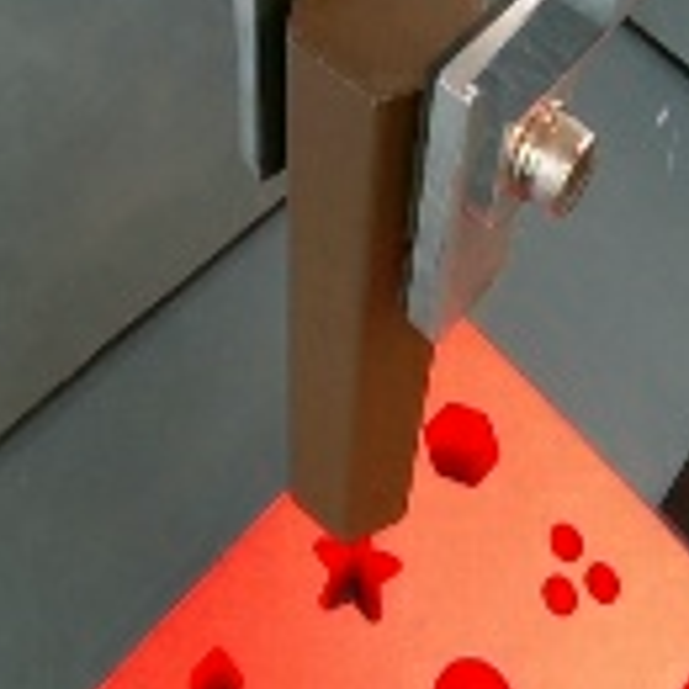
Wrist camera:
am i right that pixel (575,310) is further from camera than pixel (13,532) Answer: yes
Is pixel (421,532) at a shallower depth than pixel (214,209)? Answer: yes
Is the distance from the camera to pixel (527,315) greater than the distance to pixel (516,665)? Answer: yes
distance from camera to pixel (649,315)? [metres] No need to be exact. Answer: 0.50 metres
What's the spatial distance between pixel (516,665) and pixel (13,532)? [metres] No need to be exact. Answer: 0.25 metres
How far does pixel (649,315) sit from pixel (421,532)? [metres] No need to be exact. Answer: 0.21 metres
